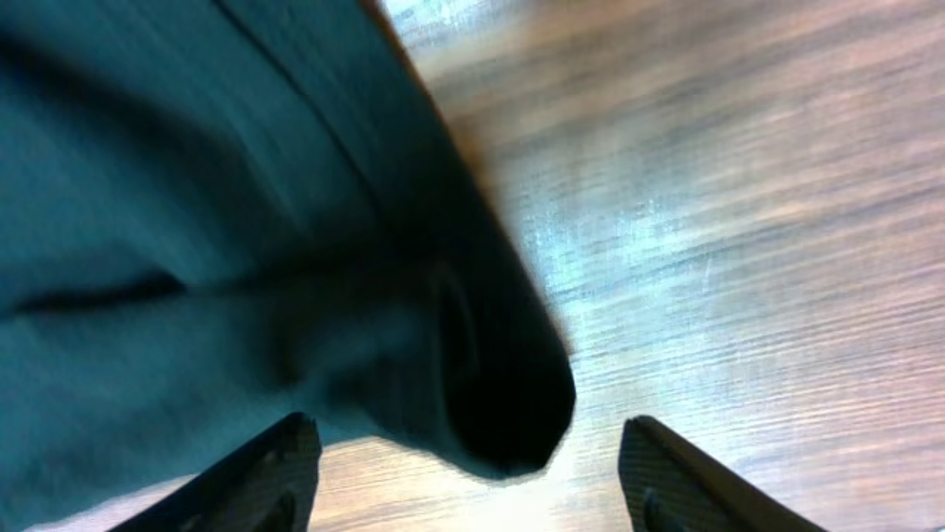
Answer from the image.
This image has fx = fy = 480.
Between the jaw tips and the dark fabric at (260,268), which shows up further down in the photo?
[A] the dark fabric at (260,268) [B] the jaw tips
B
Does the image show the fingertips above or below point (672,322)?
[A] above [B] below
B
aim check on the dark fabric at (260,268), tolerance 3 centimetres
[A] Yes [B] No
B
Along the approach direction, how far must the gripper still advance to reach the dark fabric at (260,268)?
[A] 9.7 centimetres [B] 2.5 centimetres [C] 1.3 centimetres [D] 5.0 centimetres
D
